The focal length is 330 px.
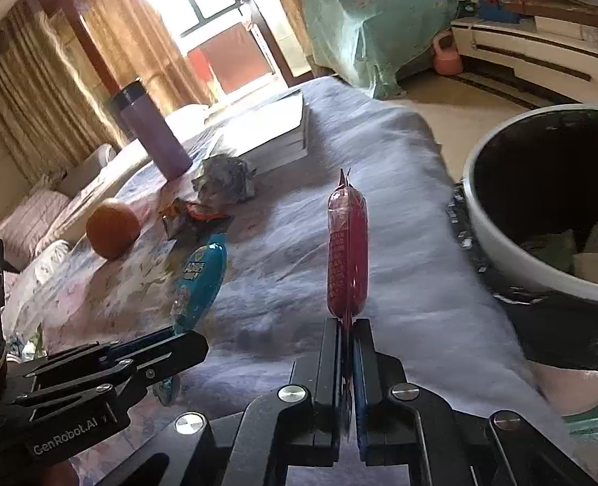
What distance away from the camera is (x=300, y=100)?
0.46 metres

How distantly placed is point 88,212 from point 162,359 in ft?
6.25

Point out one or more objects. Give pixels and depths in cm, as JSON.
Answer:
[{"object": "dark cap", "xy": [130, 93], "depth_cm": 48.6}, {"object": "crumpled grey wrapper", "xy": [224, 184], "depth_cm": 36.2}, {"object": "pink glittery wrapper", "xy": [346, 249], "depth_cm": 11.2}, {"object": "orange fruit", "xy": [113, 222], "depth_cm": 45.1}]

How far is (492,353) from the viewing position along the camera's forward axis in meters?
0.13

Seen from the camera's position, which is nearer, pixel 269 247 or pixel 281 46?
pixel 269 247

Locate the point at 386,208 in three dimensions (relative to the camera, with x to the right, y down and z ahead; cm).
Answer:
(6.1, -2.4, 23.0)

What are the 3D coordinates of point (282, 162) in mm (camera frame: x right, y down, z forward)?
(-21, -94, 387)

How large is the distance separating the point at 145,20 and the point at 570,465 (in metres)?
4.13

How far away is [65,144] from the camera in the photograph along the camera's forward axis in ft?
7.34

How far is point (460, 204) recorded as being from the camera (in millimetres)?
201

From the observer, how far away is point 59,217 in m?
1.95

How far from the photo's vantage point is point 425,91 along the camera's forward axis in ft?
4.99

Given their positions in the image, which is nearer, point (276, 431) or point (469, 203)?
point (276, 431)

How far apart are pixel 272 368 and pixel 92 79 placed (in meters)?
3.00

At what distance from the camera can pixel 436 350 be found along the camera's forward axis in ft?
0.48

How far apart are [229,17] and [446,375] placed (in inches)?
157.92

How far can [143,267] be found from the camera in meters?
0.38

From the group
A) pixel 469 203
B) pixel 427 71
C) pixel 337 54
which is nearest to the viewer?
pixel 469 203
